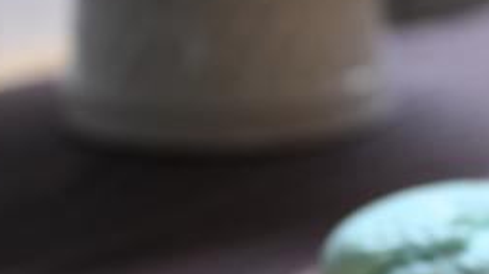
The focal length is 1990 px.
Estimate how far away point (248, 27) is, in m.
0.706
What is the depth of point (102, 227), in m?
0.607
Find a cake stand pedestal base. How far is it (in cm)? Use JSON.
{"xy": [227, 56], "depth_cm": 70.6}
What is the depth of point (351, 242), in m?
0.486
